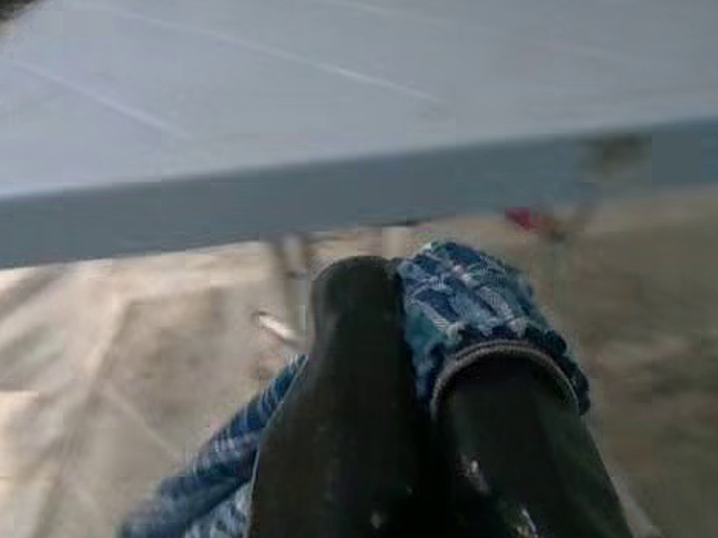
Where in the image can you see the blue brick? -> no blue brick in this image
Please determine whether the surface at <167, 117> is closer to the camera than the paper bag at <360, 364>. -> not in frame
